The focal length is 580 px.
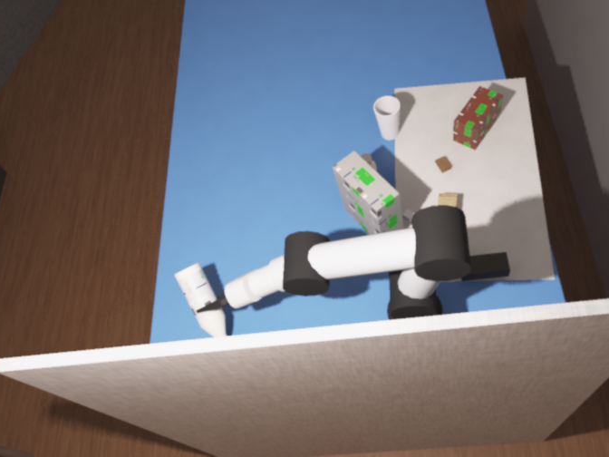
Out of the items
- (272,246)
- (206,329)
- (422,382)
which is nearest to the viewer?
(422,382)

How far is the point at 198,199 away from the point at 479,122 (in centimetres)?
77.2

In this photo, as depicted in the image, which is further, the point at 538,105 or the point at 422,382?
the point at 538,105

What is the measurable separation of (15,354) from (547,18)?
2445 millimetres

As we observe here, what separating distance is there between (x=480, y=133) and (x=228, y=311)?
77.7cm

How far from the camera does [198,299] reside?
4.219 feet

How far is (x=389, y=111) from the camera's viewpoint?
1537mm

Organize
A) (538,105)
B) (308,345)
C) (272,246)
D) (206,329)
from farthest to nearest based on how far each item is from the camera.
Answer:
(538,105) > (272,246) > (206,329) > (308,345)

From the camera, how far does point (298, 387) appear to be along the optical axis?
1063 millimetres

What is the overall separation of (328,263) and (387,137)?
1.930 feet

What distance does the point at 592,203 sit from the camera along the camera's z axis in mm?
1949

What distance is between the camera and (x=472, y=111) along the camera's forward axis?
145.3 cm

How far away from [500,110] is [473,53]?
9.47 inches

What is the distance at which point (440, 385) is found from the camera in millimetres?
1086

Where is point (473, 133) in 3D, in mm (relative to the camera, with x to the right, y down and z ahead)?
(424, -238, 1441)

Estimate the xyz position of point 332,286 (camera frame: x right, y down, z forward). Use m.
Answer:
(0.067, 0.140, 1.397)

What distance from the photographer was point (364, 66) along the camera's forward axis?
1.709m

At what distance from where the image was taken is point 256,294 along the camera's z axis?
1.209 metres

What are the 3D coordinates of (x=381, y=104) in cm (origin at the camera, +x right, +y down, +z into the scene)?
(20.1, -32.5, 151.1)

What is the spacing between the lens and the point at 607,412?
176.2 centimetres

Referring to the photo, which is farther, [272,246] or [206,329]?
[272,246]

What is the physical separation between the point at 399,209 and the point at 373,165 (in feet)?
0.543
